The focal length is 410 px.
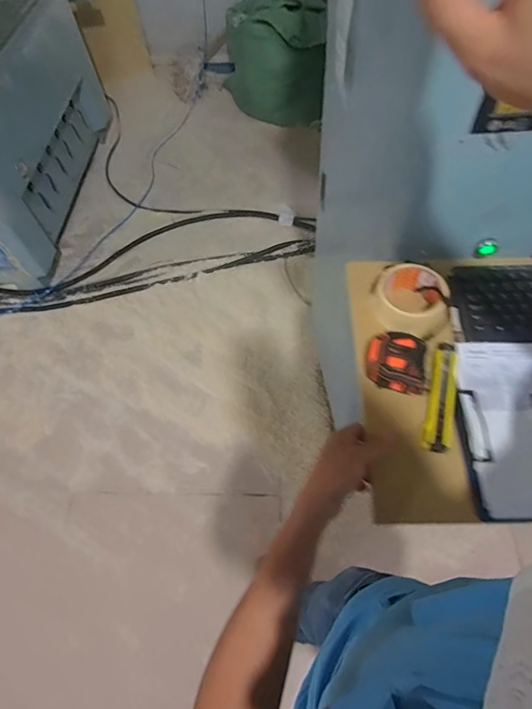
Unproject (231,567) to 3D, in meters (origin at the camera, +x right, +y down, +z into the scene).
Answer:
(-0.123, 0.770, 1.463)

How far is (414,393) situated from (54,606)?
63.95 inches

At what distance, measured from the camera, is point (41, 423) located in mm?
1749

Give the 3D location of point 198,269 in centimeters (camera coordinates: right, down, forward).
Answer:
(-33.5, -42.6, 203.1)

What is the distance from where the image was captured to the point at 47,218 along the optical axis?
6.482ft

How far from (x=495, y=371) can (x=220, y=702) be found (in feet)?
1.60

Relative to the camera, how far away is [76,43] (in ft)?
7.27

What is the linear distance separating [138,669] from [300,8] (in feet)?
10.25

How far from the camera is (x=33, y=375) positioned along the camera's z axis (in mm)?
1849

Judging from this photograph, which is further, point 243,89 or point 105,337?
point 243,89

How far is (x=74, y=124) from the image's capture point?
2.24 m

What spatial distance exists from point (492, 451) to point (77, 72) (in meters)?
2.76

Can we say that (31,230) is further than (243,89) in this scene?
No

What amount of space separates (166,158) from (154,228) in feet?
2.19

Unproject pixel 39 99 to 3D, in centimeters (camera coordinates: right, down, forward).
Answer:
(-107.7, -121.4, 195.1)

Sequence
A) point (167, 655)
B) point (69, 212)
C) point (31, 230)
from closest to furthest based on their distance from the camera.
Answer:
point (167, 655) < point (31, 230) < point (69, 212)

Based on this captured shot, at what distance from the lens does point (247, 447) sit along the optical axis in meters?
1.62

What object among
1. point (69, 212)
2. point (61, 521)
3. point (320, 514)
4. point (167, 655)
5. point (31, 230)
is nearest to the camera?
point (320, 514)

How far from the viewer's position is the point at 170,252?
2.10 m

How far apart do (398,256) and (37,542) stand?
166.0 cm

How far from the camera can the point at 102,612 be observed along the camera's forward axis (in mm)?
1486

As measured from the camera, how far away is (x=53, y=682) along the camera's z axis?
1420mm

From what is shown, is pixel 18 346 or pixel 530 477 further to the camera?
pixel 18 346
